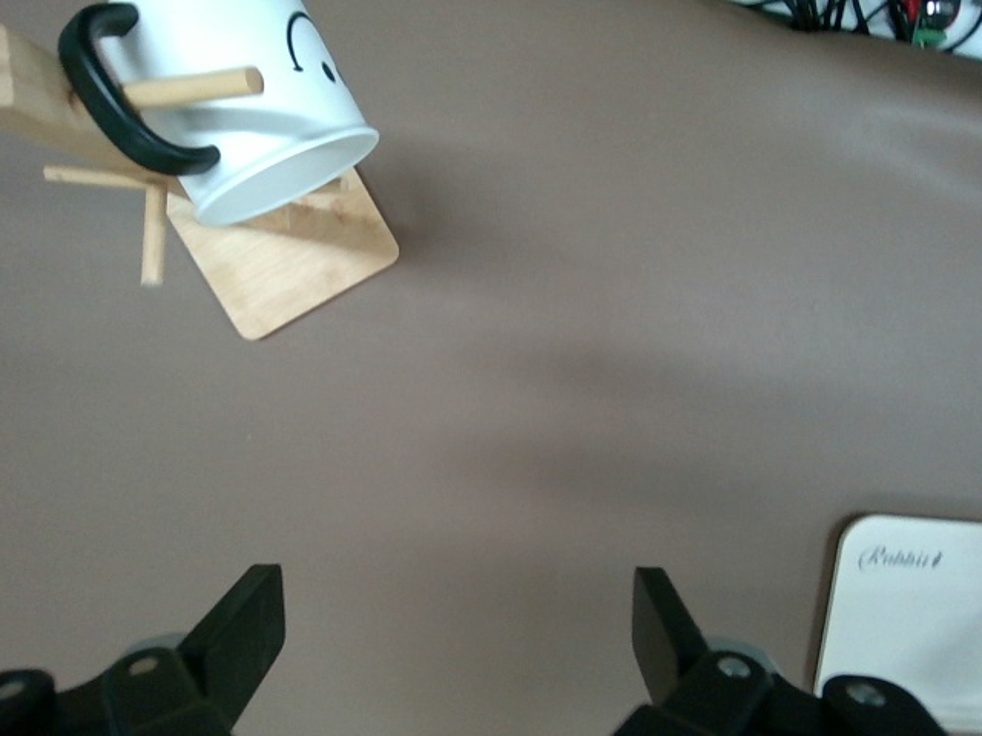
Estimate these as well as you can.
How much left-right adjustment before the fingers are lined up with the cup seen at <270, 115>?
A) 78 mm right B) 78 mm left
B
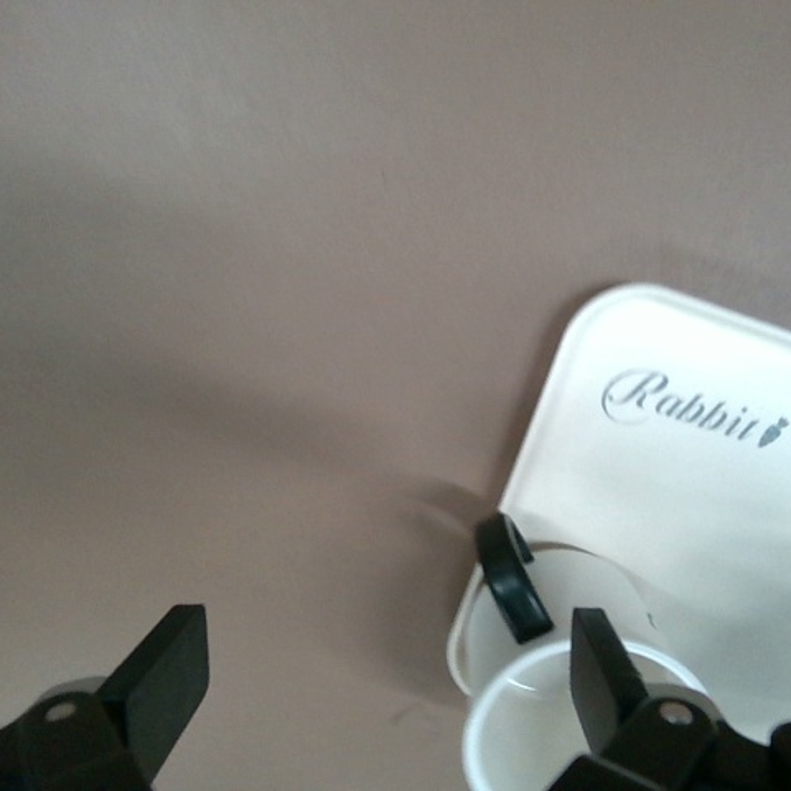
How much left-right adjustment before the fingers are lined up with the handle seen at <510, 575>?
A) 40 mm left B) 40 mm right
B
